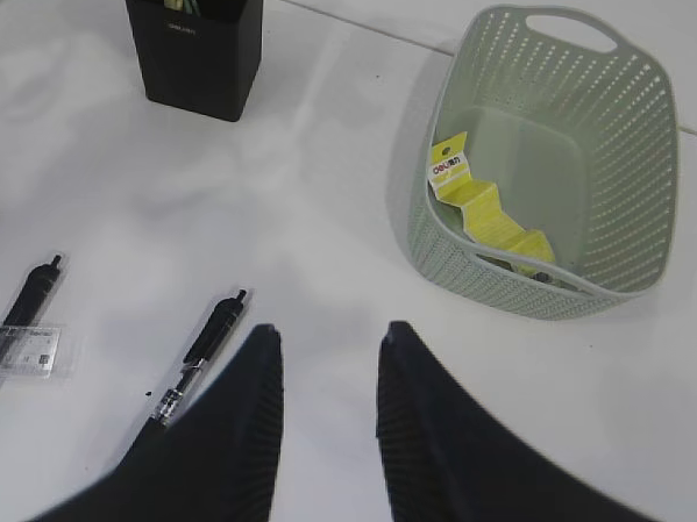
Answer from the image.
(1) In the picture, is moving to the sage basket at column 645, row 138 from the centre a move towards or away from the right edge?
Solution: towards
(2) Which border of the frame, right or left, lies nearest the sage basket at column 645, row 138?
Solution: right
